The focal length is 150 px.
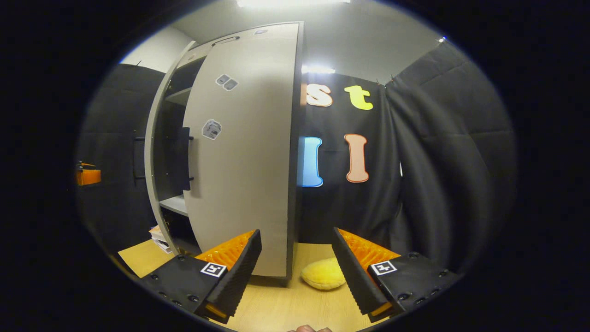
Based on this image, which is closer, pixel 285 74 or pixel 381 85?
pixel 285 74

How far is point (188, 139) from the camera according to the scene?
0.731 ft

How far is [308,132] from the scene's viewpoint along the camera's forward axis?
0.79m

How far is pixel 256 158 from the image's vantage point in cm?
27.4

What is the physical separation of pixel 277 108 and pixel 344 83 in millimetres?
965

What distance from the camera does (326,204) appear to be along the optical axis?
0.77m

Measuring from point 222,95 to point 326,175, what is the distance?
64.9 cm

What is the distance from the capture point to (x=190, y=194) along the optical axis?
27.0 centimetres

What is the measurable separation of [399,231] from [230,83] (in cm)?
111.9

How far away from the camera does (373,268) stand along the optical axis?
0.201ft

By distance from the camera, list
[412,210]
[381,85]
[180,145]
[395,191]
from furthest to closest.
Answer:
[381,85]
[395,191]
[412,210]
[180,145]

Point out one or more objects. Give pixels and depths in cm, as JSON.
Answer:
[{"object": "yellow plush", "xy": [323, 273], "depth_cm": 39.5}]

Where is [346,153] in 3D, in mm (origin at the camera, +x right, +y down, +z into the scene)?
(289, -101, 789)

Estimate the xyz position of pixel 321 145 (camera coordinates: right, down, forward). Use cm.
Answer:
(14.1, -15.3, 78.4)

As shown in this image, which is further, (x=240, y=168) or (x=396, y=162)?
(x=396, y=162)

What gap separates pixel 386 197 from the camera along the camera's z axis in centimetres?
78.3

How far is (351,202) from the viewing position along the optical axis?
78.5cm

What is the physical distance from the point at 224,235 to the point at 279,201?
179 mm
